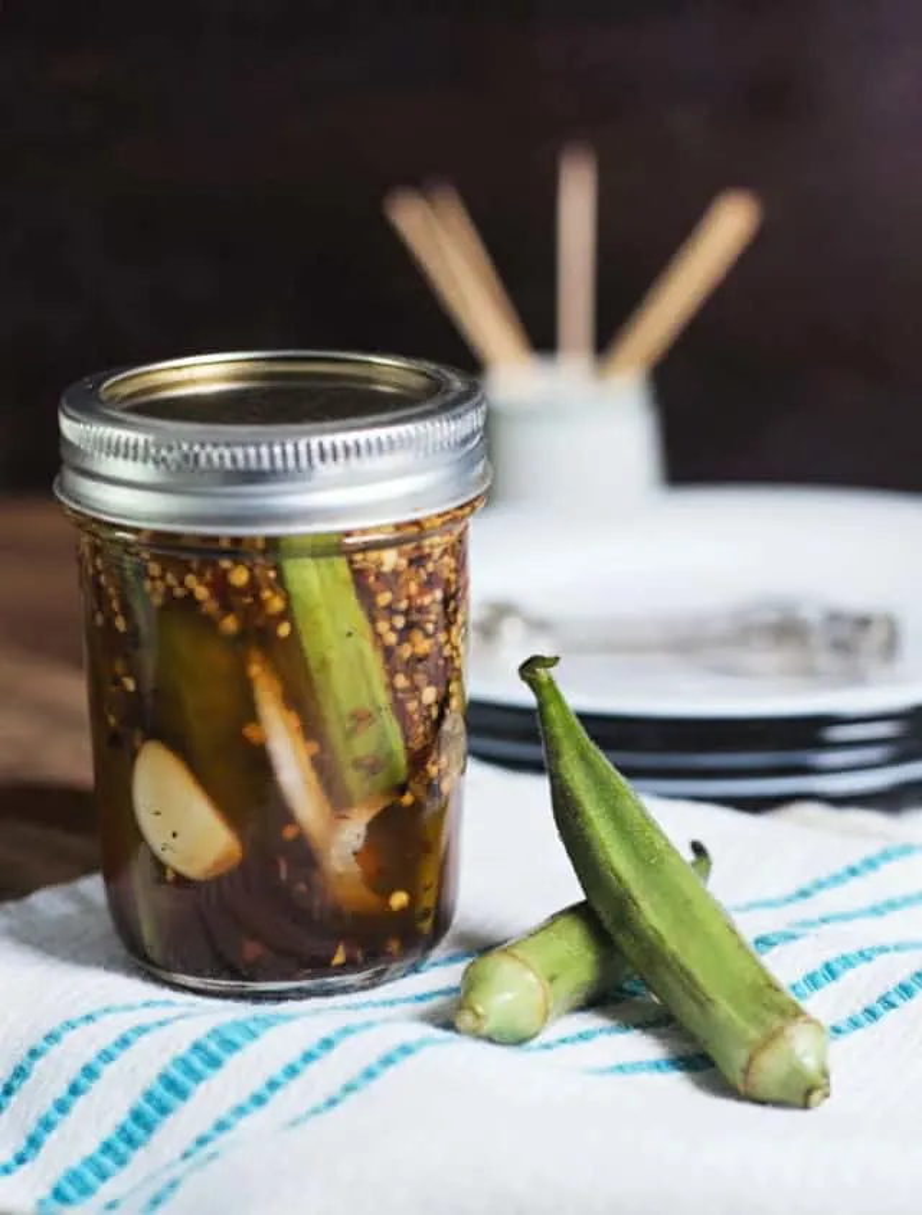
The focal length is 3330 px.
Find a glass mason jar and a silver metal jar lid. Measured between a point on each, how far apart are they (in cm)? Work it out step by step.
Glass mason jar: pixel (277, 659), depth ≈ 53.5 cm
Silver metal jar lid: pixel (271, 441), depth ≈ 52.7 cm
Difference in the image plane ≈ 3.5 cm
Depth difference = 53.5 - 52.7 = 0.8 cm
Straight-line distance = sqrt(difference in the image plane^2 + depth difference^2) = sqrt(3.5^2 + 0.8^2) = 3.6 cm
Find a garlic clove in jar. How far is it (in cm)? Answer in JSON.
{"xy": [180, 816], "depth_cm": 54.6}
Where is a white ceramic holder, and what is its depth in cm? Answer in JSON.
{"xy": [572, 438], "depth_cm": 89.9}
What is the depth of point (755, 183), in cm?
108.2
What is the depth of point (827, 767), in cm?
66.4
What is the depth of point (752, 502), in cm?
86.3
